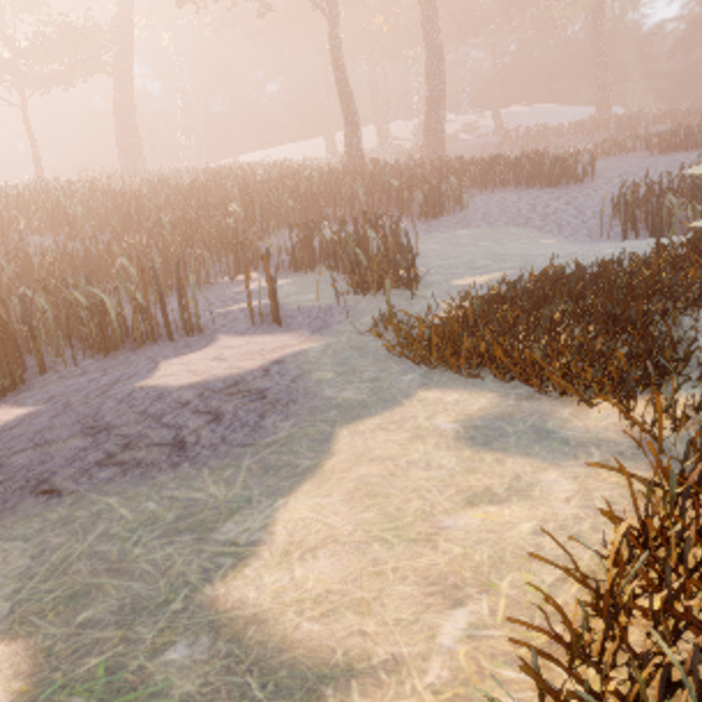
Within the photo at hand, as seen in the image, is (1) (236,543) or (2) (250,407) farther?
(2) (250,407)

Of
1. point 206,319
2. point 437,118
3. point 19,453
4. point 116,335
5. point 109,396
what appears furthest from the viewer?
point 437,118

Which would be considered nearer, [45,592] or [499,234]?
[45,592]

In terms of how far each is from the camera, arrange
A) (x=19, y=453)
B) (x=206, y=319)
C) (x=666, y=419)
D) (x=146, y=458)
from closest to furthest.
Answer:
(x=666, y=419)
(x=146, y=458)
(x=19, y=453)
(x=206, y=319)

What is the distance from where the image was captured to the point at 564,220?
74.4 ft

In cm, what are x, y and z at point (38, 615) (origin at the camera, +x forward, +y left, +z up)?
(406, 185, -157)

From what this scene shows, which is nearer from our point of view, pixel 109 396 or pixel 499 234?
pixel 109 396

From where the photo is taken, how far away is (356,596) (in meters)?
3.97

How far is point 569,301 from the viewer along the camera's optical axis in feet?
30.2

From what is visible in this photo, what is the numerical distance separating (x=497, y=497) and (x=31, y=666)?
307 centimetres

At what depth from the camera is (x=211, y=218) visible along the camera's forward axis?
22.0m

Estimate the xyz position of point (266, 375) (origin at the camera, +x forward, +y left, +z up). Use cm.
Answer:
(866, 103, -31)

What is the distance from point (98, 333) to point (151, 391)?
3.20m

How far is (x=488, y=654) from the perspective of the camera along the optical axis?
3422mm

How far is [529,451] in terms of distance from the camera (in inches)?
226

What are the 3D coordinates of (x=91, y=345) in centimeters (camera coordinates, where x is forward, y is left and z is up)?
(1145, 419, 7)

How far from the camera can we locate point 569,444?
581cm

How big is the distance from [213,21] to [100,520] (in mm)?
59642

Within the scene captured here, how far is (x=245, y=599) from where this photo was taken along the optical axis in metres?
4.03

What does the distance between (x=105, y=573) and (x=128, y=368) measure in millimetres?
5868

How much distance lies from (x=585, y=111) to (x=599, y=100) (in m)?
19.2

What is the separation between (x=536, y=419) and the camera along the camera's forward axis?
6.39 m

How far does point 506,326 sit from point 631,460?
326 cm
